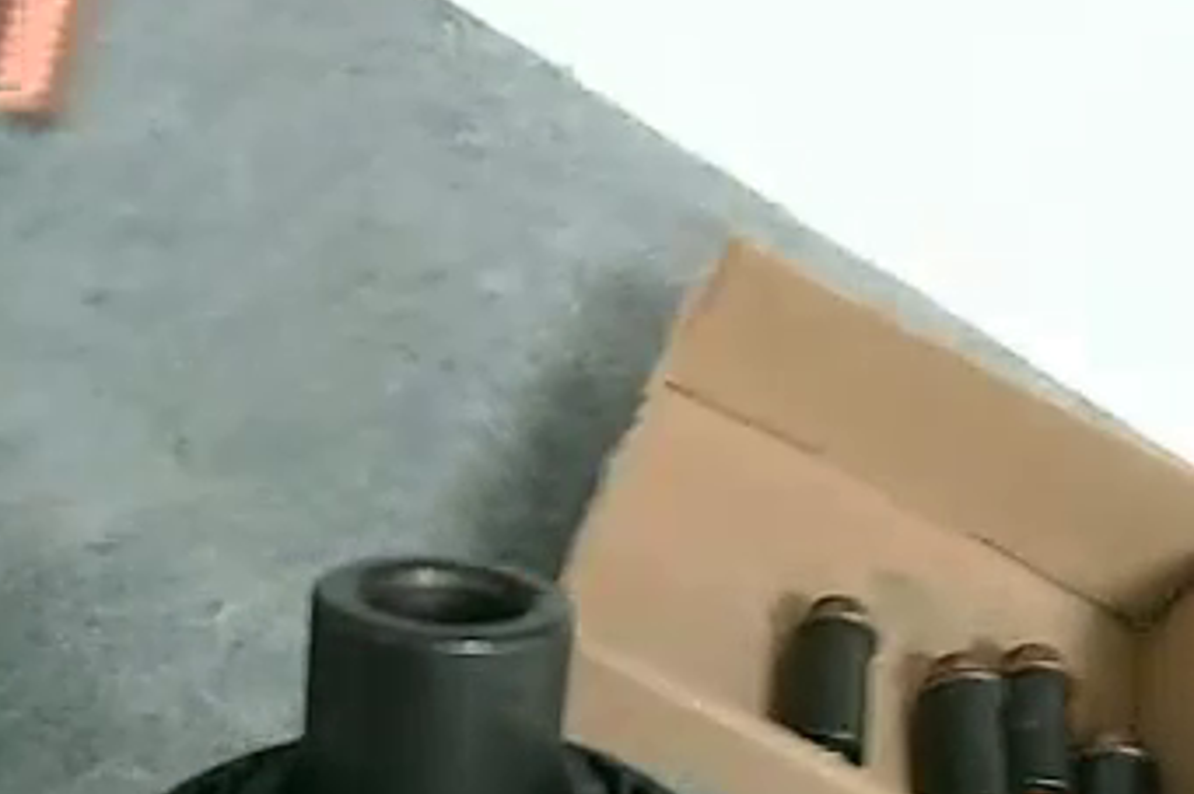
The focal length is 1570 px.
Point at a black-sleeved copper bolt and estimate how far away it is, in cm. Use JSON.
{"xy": [824, 708], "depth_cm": 35.7}
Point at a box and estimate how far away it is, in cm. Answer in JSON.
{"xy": [814, 449], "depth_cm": 43.7}
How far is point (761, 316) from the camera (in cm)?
41.7
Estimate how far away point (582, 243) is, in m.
0.477
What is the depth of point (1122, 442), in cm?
40.2
